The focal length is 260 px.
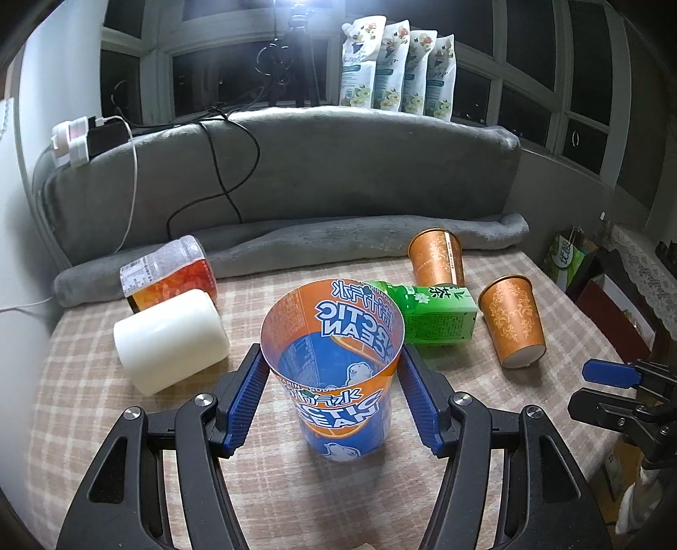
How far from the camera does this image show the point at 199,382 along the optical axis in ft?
0.69

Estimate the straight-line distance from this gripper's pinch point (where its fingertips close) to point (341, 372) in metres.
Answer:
0.04

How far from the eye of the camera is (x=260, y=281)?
1.059ft

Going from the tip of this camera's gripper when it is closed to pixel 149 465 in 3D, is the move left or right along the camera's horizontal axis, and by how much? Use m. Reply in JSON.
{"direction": "left", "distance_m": 0.056}

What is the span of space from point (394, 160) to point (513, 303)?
0.24 metres

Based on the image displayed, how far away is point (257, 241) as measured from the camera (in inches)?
12.51

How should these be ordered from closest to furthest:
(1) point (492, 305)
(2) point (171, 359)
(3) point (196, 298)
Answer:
1. (2) point (171, 359)
2. (3) point (196, 298)
3. (1) point (492, 305)

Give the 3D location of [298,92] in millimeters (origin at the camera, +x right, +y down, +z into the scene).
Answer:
(-58, -308, 339)

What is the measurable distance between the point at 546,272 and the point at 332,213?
26.10 inches

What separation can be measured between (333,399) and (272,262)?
255 millimetres

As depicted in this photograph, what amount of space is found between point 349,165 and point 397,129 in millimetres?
84

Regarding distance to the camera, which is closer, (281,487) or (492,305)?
(281,487)

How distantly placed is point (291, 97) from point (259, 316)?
34.6cm

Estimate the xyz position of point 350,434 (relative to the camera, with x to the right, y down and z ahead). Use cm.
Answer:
(0.9, 8.2, 12.2)

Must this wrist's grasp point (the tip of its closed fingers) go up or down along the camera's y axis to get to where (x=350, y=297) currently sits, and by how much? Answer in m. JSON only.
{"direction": "up", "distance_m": 0.026}

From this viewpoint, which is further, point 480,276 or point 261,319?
point 480,276

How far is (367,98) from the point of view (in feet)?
1.35

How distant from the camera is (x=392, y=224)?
0.35 metres

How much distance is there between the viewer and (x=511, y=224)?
390mm

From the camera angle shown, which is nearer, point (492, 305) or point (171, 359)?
point (171, 359)

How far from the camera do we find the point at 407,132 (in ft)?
1.01

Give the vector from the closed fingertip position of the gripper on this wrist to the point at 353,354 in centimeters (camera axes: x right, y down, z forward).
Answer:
(1.2, 0.9, 2.2)

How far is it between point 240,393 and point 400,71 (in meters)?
0.56

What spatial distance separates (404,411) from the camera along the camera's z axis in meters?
0.20

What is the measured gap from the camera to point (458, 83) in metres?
0.91

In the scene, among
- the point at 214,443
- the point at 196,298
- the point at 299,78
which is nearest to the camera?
the point at 214,443

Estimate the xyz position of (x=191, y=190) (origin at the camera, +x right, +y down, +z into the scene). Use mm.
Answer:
(-184, -117, 286)
